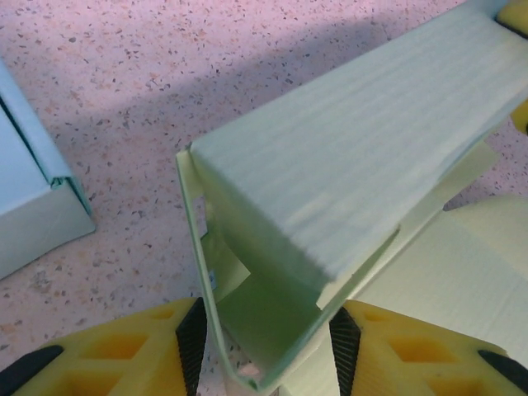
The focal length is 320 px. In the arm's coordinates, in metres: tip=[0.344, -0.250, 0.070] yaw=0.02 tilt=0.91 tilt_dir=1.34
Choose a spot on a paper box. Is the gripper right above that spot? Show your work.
Paper box: at (44, 208)
Where the gripper would land: (268, 315)
Offset right in the picture ≈ -0.071 m
Offset up in the picture ≈ 0.032 m
Picture right, in the arm's axes = (cos(yaw), sin(yaw)) = (cos(0.02), sin(0.02)) = (1.000, 0.020)
Picture up, in the arm's axes = (-sin(yaw), cos(yaw)) = (-0.020, 1.000)
Move = offset right × picture right + offset up × picture up = -0.071 × (1.000, 0.020) + 0.032 × (-0.020, 1.000) = (-0.072, 0.031) m
Target = tip + move = (0.344, -0.250) + (-0.072, 0.031) = (0.272, -0.219) m
Distance to move = √((-0.072)² + 0.031²) = 0.078 m
Lined up (within 0.02 m)? 0.078 ≥ 0.02, so no
